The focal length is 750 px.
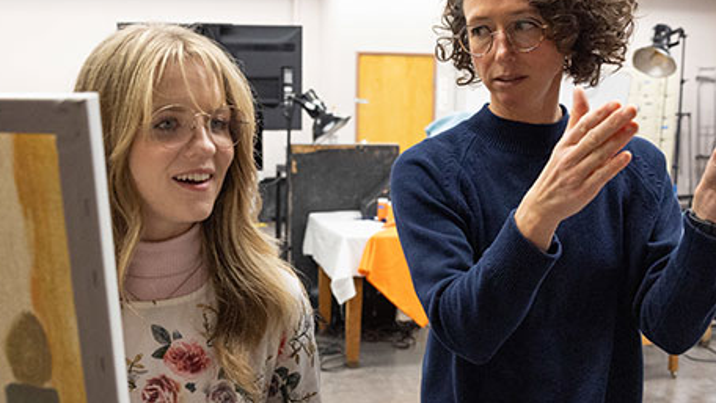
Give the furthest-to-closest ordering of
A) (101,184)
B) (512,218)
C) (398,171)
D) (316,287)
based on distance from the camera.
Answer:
(316,287)
(398,171)
(512,218)
(101,184)

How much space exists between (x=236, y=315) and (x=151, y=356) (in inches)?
4.9

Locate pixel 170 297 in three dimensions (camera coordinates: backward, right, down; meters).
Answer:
(-1.04, -0.26, 0.13)

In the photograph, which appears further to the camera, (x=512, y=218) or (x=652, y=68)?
(x=652, y=68)

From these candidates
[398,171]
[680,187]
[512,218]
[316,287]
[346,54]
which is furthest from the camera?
[680,187]

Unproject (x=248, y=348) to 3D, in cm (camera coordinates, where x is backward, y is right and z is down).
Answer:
(-104, -15, 21)

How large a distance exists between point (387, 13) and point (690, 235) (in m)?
8.91

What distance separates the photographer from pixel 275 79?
4082 millimetres

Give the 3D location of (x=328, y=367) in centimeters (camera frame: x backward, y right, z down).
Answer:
(-431, -17, 96)

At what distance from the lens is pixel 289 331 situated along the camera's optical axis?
43.3 inches

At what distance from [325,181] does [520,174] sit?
3752 millimetres

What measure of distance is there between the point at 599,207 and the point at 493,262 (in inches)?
10.1

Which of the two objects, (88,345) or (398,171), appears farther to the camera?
(398,171)

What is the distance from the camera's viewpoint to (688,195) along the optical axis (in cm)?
1094

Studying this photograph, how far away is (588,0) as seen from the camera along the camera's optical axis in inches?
42.0

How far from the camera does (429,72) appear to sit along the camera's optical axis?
9.85m

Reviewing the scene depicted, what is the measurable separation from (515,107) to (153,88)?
0.51 m

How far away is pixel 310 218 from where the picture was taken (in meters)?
4.79

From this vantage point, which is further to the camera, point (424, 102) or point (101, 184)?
point (424, 102)

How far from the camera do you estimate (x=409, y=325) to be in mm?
5172

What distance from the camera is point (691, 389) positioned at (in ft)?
13.4

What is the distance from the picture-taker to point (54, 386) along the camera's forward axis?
421mm

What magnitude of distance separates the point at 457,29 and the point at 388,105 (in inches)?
336
